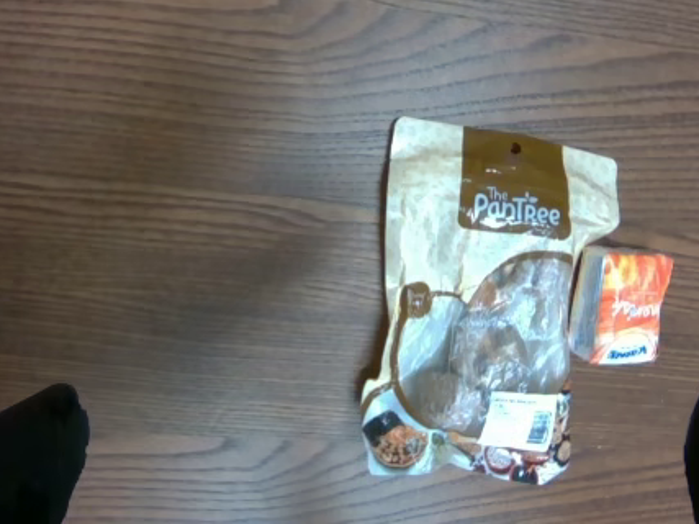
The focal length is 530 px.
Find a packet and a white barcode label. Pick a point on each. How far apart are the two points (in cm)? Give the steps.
Packet: at (501, 197), depth ≈ 32.0 cm
White barcode label: at (519, 423), depth ≈ 33.6 cm
Gap across the image ≈ 14.3 cm
Depth gap = 33.6 − 32.0 = 1.6 cm
Straight-line distance = √(gap across the image² + depth gap²) = √(14.3² + 1.6²) = 14.4 cm
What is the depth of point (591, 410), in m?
0.38
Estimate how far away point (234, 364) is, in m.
0.34
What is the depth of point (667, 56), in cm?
34.8
